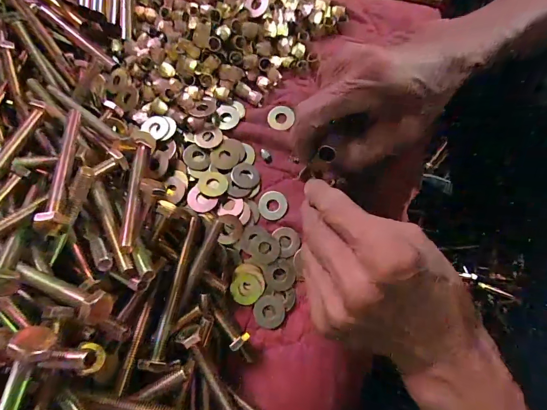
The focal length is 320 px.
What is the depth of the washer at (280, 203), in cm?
27.4
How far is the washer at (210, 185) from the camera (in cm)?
27.3
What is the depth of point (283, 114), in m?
0.293
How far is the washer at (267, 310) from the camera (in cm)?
25.5
